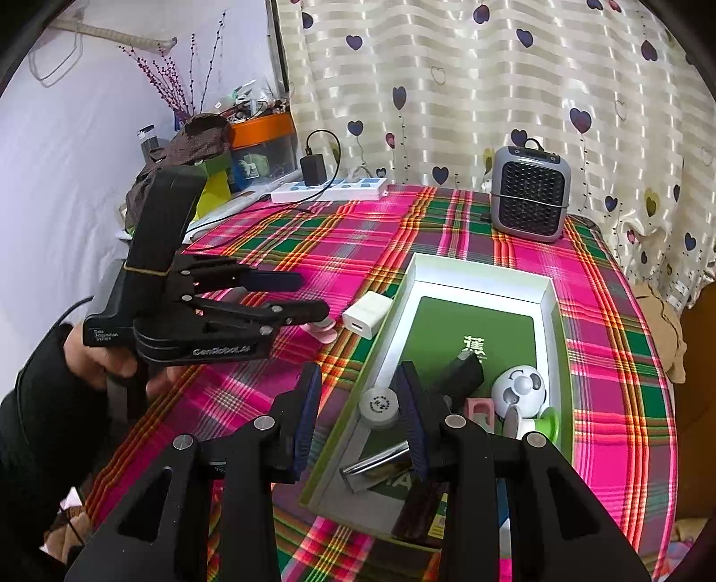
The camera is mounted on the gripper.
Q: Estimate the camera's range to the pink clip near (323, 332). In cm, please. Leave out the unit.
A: 25.4
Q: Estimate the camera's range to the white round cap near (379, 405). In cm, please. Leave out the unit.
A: 17.0
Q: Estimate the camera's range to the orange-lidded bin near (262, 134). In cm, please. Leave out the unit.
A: 65.7
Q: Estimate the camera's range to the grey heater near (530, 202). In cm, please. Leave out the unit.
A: 30.5
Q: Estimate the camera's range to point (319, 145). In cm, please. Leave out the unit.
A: 71.9
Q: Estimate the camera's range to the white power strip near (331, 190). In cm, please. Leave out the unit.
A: 52.3
